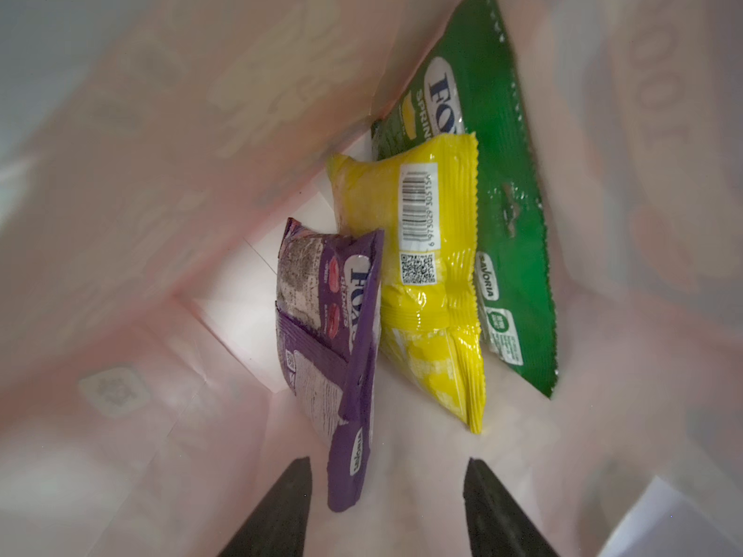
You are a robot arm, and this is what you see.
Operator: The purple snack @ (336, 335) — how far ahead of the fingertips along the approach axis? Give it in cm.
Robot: 8.4
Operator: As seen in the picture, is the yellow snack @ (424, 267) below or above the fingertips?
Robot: above
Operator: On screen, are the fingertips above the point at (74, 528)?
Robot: yes
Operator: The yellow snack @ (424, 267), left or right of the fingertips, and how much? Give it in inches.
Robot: right 0.8
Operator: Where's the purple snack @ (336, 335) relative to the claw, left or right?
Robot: left
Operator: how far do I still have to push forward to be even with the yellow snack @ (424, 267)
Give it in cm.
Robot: 8.2
